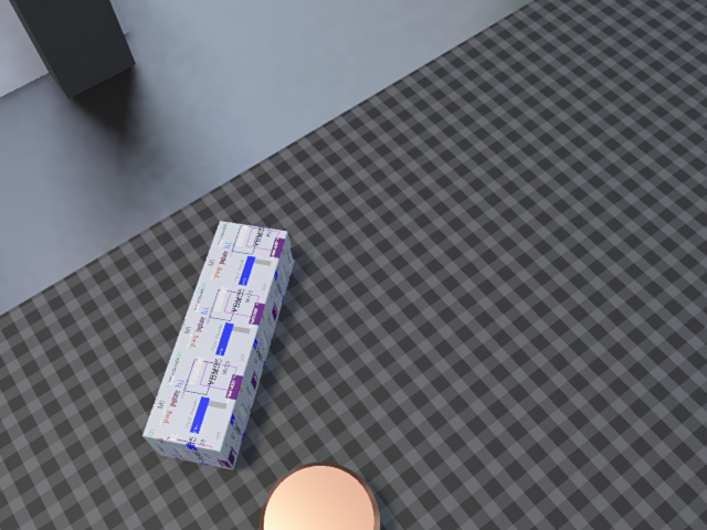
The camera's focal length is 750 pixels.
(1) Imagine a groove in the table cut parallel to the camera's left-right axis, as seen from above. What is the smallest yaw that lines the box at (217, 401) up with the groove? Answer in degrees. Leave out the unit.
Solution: 78
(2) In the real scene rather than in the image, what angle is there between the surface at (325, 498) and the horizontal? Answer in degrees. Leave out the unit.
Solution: 0
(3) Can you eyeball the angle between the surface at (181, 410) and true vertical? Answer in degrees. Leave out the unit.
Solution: 90
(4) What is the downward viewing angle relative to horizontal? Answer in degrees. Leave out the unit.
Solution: 59
